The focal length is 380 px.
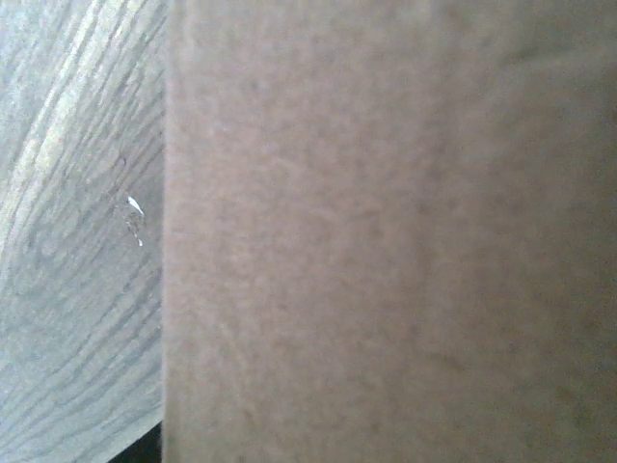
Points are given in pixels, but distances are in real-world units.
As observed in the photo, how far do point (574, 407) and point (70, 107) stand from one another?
0.781ft

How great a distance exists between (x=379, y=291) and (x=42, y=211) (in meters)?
0.191

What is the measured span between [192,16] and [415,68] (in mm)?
88

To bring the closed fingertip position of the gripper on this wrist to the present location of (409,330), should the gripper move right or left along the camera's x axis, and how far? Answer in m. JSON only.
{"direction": "right", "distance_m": 0.033}

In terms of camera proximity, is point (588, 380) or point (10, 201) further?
point (10, 201)

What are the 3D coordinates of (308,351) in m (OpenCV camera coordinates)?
(-0.001, 0.044, 0.143)

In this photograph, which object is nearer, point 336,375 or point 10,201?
point 336,375

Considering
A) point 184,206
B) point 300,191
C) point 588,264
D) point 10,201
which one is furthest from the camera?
point 10,201

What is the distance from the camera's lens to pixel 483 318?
0.401 feet

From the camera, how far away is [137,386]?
19.5cm

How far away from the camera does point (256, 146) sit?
0.476 ft

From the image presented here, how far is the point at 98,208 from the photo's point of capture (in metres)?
0.185

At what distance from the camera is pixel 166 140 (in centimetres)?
15.9

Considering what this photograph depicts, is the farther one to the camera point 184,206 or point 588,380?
point 184,206

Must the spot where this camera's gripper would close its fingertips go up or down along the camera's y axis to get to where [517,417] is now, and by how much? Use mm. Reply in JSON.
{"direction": "down", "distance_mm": 23}

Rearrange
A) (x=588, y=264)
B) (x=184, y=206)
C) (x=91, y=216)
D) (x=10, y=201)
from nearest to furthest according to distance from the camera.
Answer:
(x=588, y=264), (x=184, y=206), (x=91, y=216), (x=10, y=201)

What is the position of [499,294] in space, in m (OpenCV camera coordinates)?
(0.060, 0.019, 0.120)

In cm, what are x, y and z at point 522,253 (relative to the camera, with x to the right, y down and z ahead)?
(6.5, 0.6, 11.7)

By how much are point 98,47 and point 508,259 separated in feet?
0.619

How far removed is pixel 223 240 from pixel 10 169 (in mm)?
155

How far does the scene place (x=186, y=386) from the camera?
172mm

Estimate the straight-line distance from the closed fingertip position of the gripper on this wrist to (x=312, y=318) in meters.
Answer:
0.047

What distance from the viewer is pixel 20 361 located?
246 millimetres

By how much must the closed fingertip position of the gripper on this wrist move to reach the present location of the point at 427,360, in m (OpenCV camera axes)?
(0.039, 0.008, 0.033)

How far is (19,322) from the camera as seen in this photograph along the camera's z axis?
238 millimetres

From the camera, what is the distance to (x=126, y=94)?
0.164 meters

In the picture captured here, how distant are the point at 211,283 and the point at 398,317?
0.078 metres
